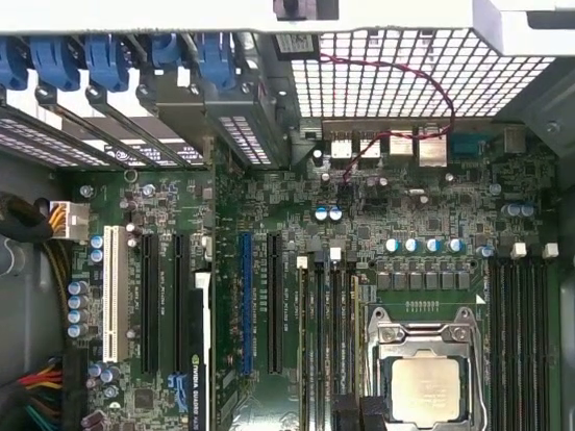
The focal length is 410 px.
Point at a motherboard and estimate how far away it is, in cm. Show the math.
Location: (288, 290)
Edge pixels: (70, 333), (556, 298)
Size in the image = √((556 - 70)² + (333 - 298)²) = 487 px
Real size ≈ 31.4 cm
Distance from the camera = focal length · real size / size in the image = 410 · 31.4 / 487 = 26.4 cm
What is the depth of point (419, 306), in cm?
26.9
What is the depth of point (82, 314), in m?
0.263
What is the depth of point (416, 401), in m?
0.260
